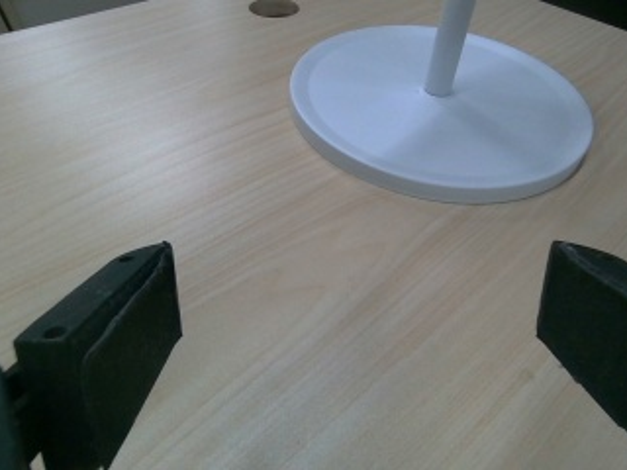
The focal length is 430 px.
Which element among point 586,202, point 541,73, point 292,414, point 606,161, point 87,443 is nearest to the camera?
point 87,443

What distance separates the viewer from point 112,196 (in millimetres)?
237

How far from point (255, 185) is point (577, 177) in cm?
19.8

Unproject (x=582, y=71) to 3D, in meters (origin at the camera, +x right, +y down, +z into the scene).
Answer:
(0.227, -0.138, 0.354)

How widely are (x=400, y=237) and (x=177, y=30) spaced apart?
0.291m

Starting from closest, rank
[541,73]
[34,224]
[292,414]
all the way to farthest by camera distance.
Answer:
[292,414] → [34,224] → [541,73]

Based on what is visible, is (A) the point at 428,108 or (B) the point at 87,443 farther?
(A) the point at 428,108

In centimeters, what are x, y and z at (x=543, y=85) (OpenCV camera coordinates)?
(17.1, -11.2, 31.3)

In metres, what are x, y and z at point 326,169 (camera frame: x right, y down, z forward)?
(0.008, -0.040, 0.258)

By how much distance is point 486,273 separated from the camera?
0.210 meters

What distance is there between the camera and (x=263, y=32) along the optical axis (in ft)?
1.243

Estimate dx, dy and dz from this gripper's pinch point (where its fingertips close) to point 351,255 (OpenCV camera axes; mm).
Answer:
(9, 3, 101)

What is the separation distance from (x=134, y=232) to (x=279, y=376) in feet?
0.360

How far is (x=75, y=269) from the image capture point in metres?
0.204

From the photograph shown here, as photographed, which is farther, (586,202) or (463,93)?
(463,93)

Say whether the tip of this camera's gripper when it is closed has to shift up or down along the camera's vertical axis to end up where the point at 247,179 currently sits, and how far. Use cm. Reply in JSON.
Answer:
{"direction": "up", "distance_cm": 4.0}

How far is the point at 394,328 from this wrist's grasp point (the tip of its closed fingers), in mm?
86

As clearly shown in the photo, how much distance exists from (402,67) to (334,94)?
68 millimetres

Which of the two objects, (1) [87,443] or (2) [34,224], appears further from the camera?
(2) [34,224]

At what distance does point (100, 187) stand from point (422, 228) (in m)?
0.181

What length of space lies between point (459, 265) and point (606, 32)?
14.02 inches

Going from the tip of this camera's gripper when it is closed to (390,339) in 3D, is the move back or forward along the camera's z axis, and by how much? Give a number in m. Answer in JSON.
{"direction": "forward", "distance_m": 0.071}

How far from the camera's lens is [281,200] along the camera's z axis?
23.9 cm

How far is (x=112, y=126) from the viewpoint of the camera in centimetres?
28.0

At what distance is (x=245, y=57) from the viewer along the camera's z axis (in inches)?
13.67

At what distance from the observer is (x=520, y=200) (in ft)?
0.806

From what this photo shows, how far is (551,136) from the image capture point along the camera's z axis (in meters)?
0.271
